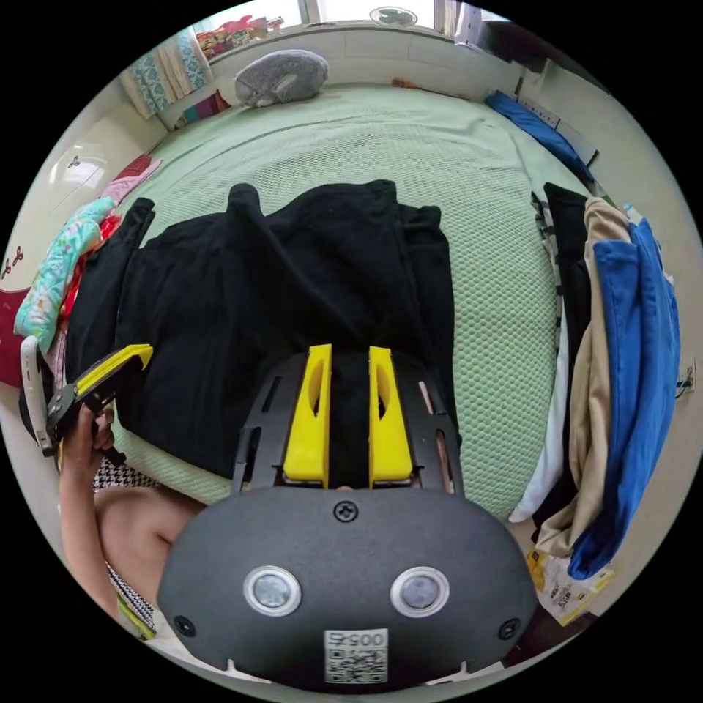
How far does the camera sit from the spot at pixel (344, 529)?
Around 4.0 centimeters

The spot at pixel (387, 499) — depth?
Around 4.6 centimeters

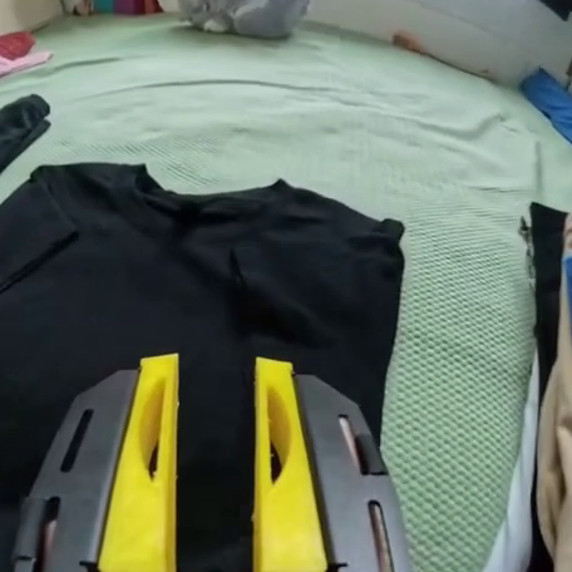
How far does the camera sit from the spot at pixel (509, 284)?
Around 34.7 centimeters

The spot at pixel (220, 254) — depth?
Around 31.7 centimeters

